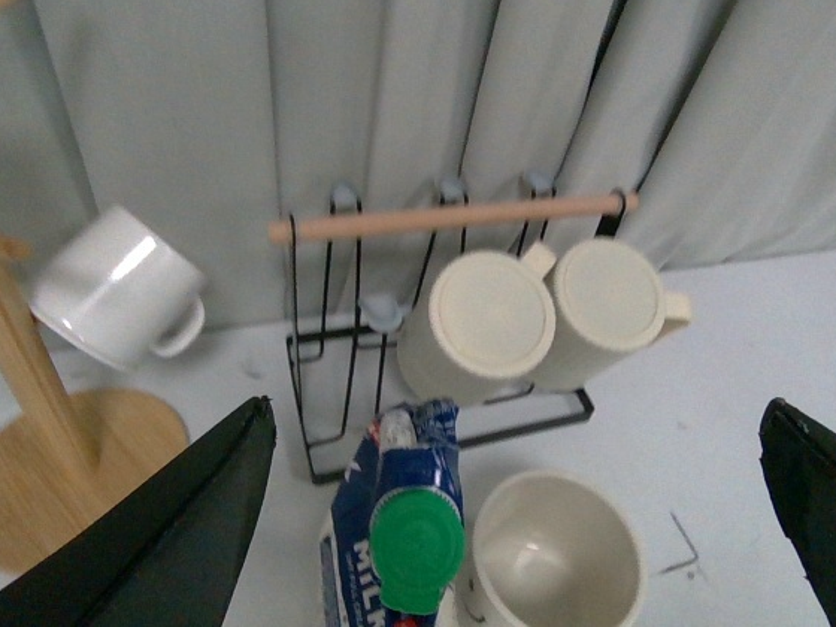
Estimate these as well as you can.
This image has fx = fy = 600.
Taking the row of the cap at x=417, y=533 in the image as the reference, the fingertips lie above it.
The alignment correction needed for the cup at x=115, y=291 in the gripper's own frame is 18.1 cm left and 8.8 cm down.
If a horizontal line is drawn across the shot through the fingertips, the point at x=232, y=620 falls below it.
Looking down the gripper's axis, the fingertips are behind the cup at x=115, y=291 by 18.1 cm.
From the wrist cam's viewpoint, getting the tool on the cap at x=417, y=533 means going down.
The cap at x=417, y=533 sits 18.5 cm from the camera.
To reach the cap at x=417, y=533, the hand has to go left.
